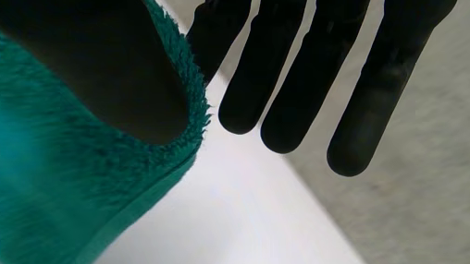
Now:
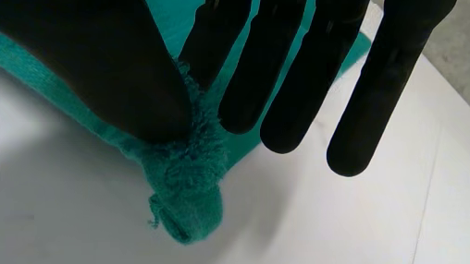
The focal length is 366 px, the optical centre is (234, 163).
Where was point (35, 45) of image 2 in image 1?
on the gripper
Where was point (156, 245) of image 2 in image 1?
out of view
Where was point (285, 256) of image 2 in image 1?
out of view
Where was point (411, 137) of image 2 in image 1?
out of view
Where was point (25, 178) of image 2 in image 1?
out of view
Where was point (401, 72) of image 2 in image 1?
on the gripper
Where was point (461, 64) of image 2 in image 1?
[373, 251]
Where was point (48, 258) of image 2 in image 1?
out of view
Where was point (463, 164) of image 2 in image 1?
out of view
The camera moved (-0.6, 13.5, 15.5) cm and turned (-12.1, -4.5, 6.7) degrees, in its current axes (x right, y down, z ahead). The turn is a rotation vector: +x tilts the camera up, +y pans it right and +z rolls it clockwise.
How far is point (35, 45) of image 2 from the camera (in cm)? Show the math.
Match in image 1: it moves with the camera, so can't triangulate
Depth by eye ≈ 5.8 cm
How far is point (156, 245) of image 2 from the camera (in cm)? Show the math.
Match in image 1: out of view, so can't triangulate
Depth by eye ≈ 14.4 cm
